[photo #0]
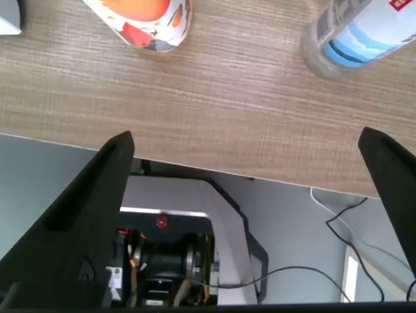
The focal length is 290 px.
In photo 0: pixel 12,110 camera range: 26.0cm
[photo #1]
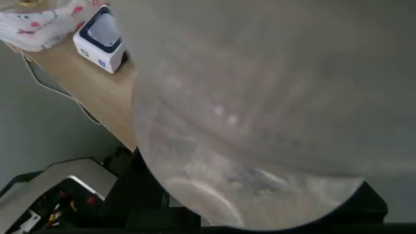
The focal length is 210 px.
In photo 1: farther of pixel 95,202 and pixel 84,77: pixel 95,202
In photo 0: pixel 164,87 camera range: 25.1cm
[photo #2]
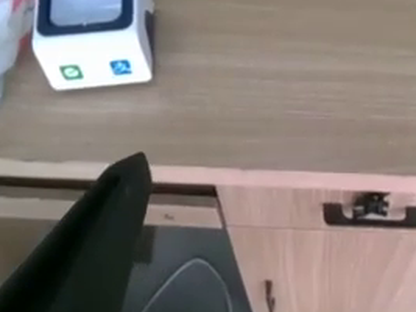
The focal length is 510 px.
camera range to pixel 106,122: 46.4cm
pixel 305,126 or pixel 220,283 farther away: pixel 220,283
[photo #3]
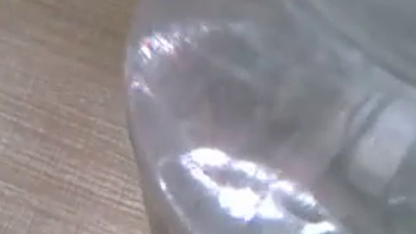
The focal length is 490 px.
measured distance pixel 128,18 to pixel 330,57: 9.6cm
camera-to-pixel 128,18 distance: 21.1cm
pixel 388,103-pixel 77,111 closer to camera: pixel 77,111
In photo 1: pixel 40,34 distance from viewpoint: 42.1cm
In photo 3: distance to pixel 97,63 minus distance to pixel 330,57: -4.1cm
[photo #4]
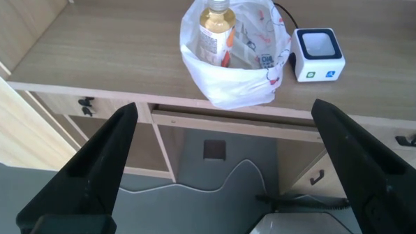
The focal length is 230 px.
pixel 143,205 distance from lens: 98.9cm
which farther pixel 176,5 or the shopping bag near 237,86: pixel 176,5
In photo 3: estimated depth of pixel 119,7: 21.2cm
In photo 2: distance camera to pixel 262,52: 48.9cm
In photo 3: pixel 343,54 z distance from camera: 24.2cm
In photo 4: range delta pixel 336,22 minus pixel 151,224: -30.4cm
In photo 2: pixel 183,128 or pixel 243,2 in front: pixel 183,128
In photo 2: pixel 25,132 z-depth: 47.0cm
